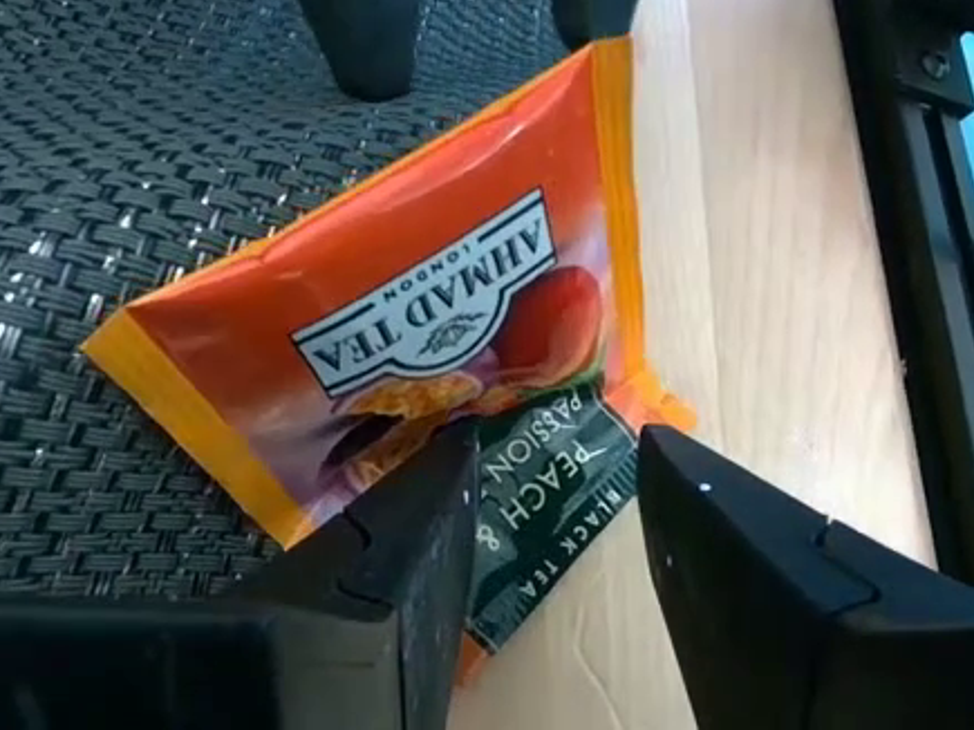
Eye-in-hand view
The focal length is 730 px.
the orange sachet side-to-side offset relative to the gripper: left: 1.9 centimeters
vertical end effector jog to the orange sachet in wrist frame: up: 2.4 centimeters
